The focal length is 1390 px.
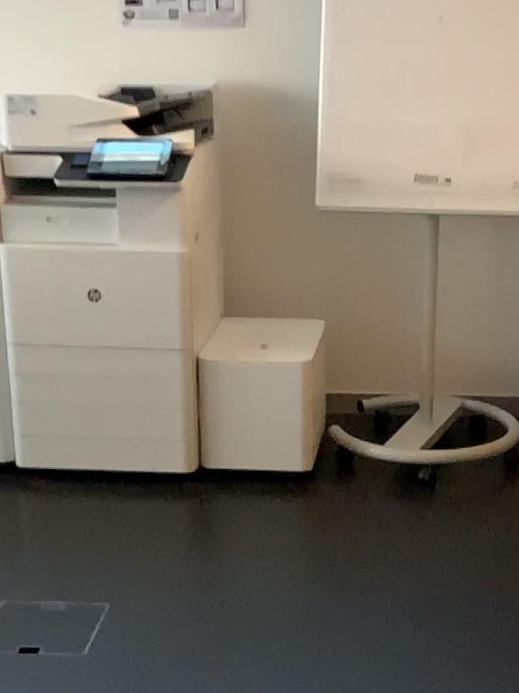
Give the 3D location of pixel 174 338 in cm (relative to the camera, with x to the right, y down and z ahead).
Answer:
(-25, -2, 421)

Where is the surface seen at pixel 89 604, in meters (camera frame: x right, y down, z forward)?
(-0.43, 0.65, 3.47)

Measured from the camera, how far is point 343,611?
11.3 feet

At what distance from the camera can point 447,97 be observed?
4.27 metres

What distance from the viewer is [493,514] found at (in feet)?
13.4

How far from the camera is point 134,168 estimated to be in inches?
162

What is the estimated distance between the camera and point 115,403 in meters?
4.30

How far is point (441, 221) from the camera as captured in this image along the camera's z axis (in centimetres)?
450

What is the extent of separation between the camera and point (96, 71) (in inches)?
189

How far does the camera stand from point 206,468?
4.38m

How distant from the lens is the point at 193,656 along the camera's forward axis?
3212 millimetres
